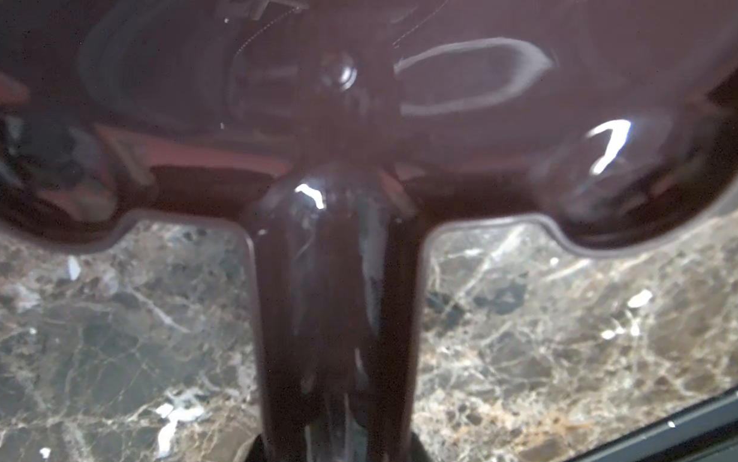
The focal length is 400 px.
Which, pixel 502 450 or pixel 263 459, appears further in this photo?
pixel 502 450

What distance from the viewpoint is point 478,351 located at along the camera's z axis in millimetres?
115

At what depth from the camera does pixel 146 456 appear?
130mm

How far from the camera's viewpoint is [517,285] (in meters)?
0.107

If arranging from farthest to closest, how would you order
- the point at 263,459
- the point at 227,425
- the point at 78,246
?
1. the point at 227,425
2. the point at 78,246
3. the point at 263,459

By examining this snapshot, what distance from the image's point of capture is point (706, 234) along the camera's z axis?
10.3cm

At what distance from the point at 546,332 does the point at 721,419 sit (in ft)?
0.205

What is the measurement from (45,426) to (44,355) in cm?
2.9

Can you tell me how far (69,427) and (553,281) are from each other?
5.99 inches

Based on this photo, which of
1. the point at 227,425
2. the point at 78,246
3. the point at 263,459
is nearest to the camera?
the point at 263,459

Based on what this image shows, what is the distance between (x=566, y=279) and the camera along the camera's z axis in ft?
0.350

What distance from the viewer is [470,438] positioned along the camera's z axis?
12.9 cm

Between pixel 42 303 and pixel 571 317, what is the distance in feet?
0.472

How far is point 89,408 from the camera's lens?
121mm

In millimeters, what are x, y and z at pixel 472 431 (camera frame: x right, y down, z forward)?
(31, 57, 128)

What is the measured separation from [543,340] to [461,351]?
0.022 m

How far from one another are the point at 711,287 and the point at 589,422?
0.048 meters

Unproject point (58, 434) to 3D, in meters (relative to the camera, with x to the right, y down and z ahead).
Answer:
(-0.102, 0.062, 0.126)

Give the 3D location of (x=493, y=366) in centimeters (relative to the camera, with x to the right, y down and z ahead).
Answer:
(3.4, 3.5, 11.7)

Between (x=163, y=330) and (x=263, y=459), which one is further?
(x=163, y=330)

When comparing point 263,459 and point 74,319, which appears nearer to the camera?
point 263,459

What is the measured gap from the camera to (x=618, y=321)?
11.2cm

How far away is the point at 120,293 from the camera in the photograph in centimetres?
10.5
